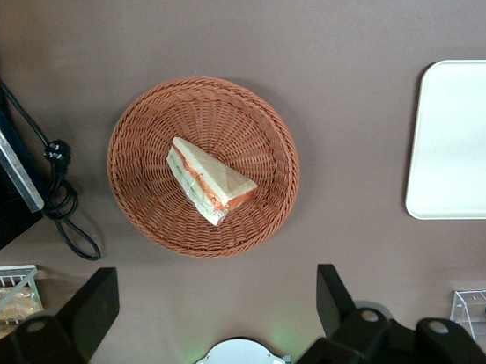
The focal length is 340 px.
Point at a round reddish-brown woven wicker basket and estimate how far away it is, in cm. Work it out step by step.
Position in the image: (146, 127)
Edges: (106, 167), (299, 167)
Span in the image = 299 - 106 = 193 px
Real span ≈ 29.3 cm
Distance = focal length · real span / span in the image = 340 · 29.3 / 193 = 51.6 cm
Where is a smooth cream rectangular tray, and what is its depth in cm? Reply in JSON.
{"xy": [458, 144], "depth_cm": 55.1}
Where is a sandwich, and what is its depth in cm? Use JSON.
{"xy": [209, 180], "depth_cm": 47.1}
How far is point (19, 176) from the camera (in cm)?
47.9
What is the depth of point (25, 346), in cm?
9.1
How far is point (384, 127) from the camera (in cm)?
54.6
